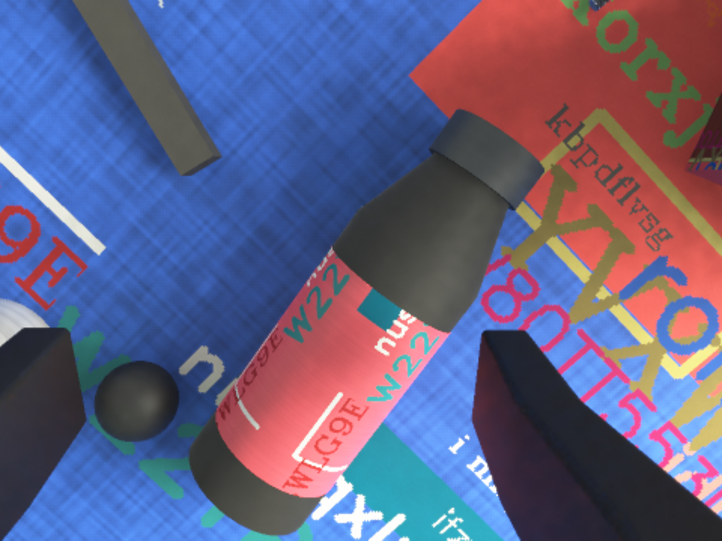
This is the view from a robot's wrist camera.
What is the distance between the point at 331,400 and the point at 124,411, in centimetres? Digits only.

6.7

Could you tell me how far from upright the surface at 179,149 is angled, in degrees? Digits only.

90

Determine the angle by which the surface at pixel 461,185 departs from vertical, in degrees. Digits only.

68

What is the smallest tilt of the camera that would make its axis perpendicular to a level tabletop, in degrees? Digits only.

9

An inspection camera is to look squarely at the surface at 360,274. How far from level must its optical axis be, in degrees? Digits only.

58

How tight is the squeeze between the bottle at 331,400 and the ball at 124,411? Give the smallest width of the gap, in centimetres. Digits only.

1.1

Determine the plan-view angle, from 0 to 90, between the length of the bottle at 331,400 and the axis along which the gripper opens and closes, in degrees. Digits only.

55

